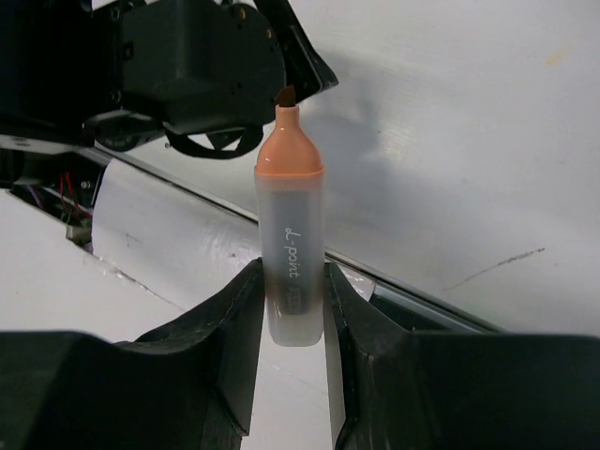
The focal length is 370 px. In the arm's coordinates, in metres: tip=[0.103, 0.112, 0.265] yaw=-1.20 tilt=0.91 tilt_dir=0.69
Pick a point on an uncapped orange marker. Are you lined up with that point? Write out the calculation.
Uncapped orange marker: at (290, 205)
Spot straight below the gripper: (293, 269)
Error right in the image ~ 0.011 m
Error up in the image ~ 0.026 m
Image right, in the arm's axes = (cos(yaw), sin(yaw)) = (cos(-1.20), sin(-1.20)) = (0.362, -0.932)
Image up, in the arm's axes = (-sin(yaw), cos(yaw)) = (0.932, 0.362)
Move = error right * image right + error up * image up = 0.011 * (0.362, -0.932) + 0.026 * (0.932, 0.362) = (0.028, -0.001) m
Goal = tip + move = (0.103, 0.112) + (0.028, -0.001) = (0.131, 0.111) m
Length of the move = sqrt(0.028**2 + (-0.001)**2) = 0.028 m
Lined up (within 0.02 m)? 0.028 >= 0.02, so no
